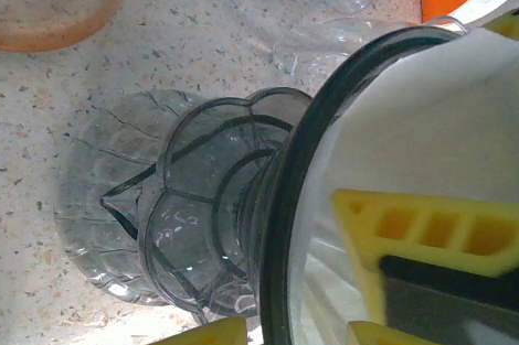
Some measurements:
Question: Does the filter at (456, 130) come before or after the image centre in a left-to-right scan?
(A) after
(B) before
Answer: (A)

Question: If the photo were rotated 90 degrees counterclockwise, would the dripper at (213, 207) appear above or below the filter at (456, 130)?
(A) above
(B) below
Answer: (B)

